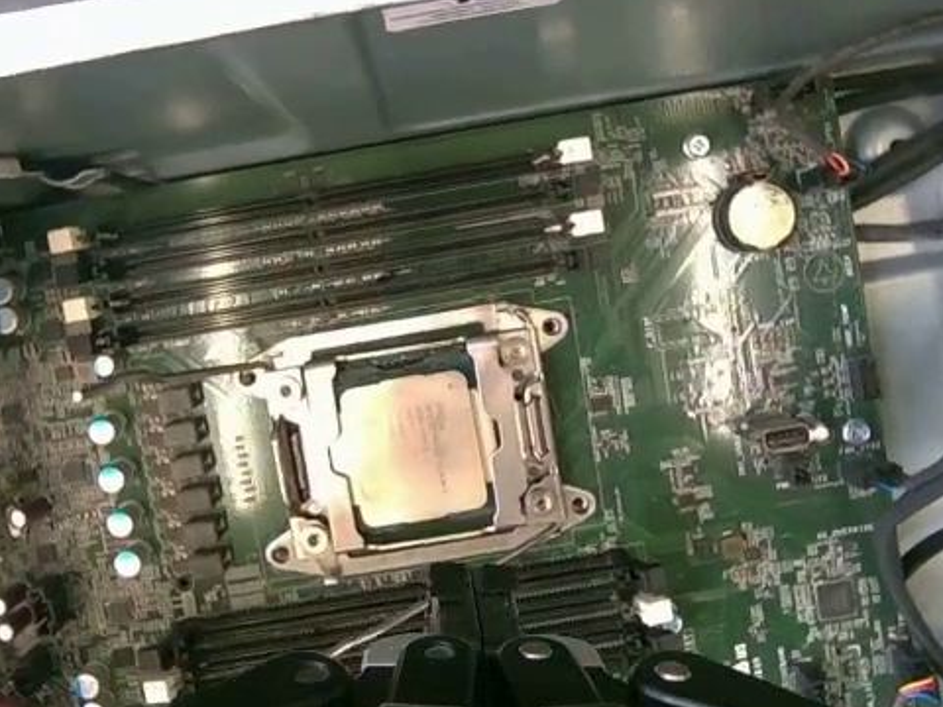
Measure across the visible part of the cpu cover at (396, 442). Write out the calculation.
Actual span ≈ 8.2 cm
Edge pixels: (277, 461), (549, 420)
Apparent span = √((549 - 277)² + (461 - 420)²) = 275 px
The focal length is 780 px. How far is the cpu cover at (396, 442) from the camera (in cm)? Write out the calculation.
Distance from the camera = focal length × actual span / apparent span = 780 × 8.2 / 275 = 23.3 cm
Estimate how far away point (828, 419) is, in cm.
23.9
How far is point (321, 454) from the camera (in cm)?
23.3
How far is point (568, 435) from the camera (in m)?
0.239
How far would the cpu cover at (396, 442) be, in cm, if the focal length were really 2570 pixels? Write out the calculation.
Distance from the camera = focal length × actual span / apparent span = 2570 × 8.2 / 275 = 76.6 cm
